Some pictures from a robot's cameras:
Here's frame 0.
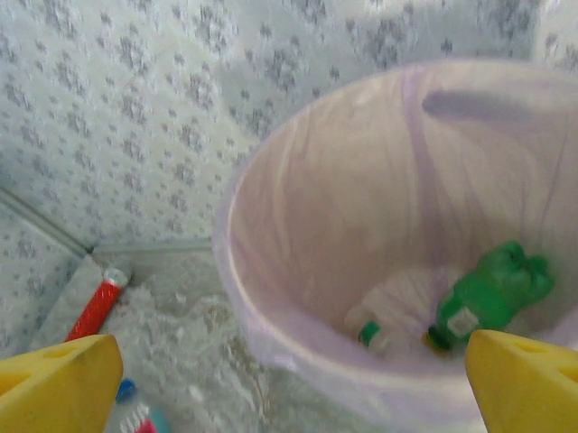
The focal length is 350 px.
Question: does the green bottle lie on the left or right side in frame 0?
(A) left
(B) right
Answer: B

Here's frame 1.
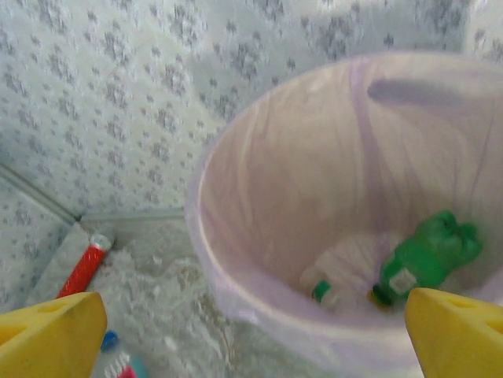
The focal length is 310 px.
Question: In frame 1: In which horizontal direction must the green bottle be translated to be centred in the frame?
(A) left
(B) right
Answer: A

